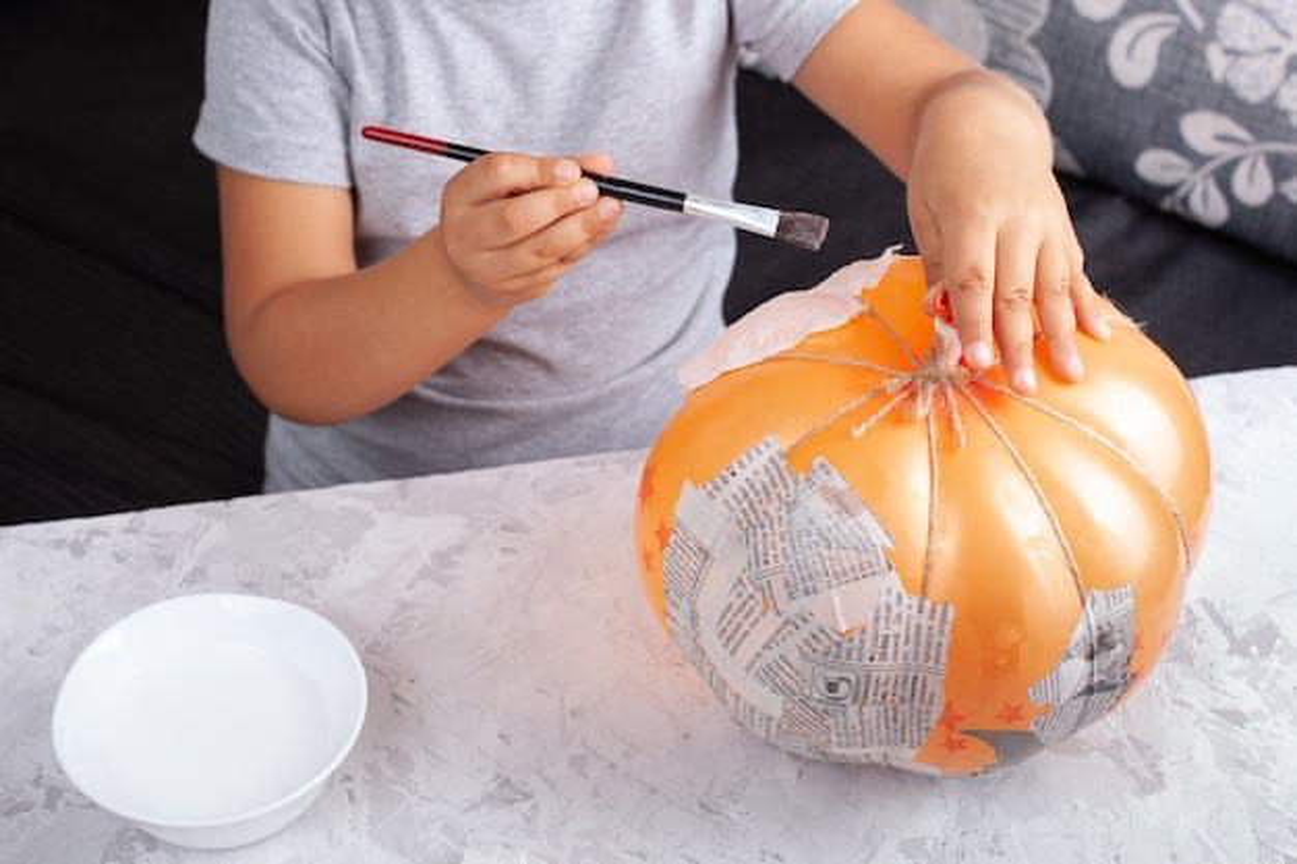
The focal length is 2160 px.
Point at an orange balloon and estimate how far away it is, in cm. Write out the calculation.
Pixel: (923, 539)
Opposite edges: (641, 560), (1204, 519)
Size in the image = sqrt((1204 - 641)^2 + (560 - 519)^2) = 564 px
Physical size: about 21.6 cm
Depth = focal length * physical size / size in the image = 2160 * 21.6 / 564 = 82.7 cm
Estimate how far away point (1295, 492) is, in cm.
100.8
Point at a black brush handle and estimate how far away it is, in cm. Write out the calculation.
Pixel: (473, 152)
Opposite edges: (361, 131), (680, 202)
Size in the image = sqrt((680 - 361)^2 + (202 - 131)^2) = 327 px
Physical size: about 13.6 cm
Depth = focal length * physical size / size in the image = 2160 * 13.6 / 327 = 89.8 cm
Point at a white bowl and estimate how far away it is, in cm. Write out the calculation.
Pixel: (212, 715)
Opposite edges: (54, 749), (365, 686)
Size in the image = sqrt((365 - 54)^2 + (749 - 686)^2) = 317 px
Physical size: about 12.8 cm
Depth = focal length * physical size / size in the image = 2160 * 12.8 / 317 = 87.2 cm
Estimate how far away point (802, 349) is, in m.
0.869
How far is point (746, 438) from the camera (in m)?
0.844
